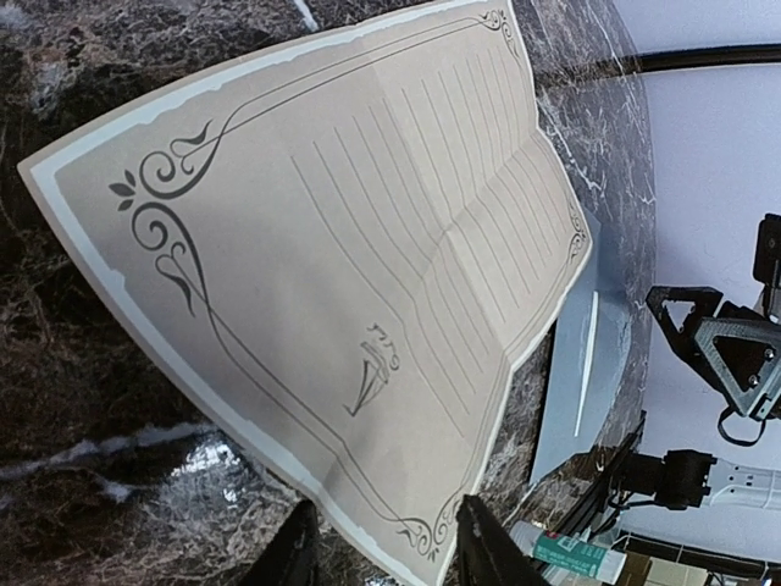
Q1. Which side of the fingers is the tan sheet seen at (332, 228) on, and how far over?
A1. 1.7 centimetres to the left.

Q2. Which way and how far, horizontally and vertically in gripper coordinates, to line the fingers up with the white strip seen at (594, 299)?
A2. 18.7 centimetres to the right, 5.5 centimetres down.

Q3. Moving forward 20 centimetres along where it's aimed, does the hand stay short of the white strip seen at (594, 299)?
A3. Yes.

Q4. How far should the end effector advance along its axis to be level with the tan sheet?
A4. Approximately 6.2 centimetres.

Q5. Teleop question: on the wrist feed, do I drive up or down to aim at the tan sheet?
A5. Up.

